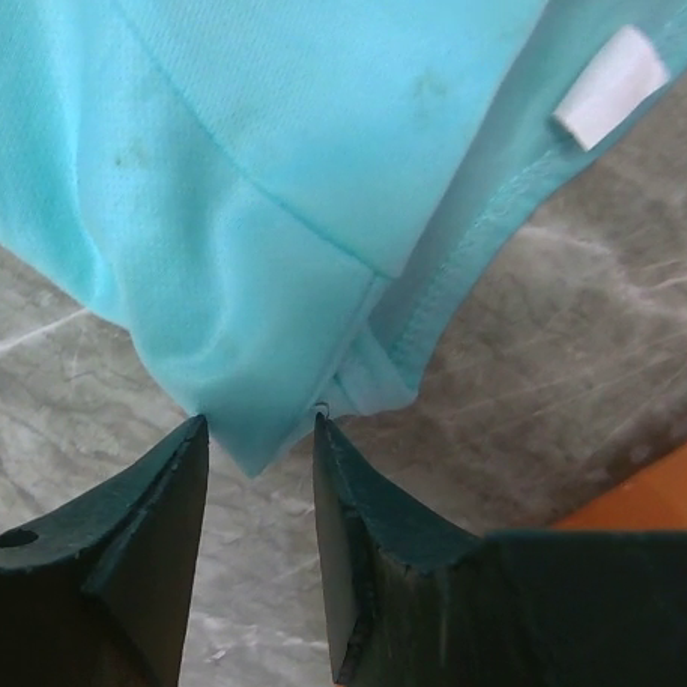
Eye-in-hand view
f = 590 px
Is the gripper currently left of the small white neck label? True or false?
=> true
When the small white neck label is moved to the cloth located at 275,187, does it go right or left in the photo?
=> left
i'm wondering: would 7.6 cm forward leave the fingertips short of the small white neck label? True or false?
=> false
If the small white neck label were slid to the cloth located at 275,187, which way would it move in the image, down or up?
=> down
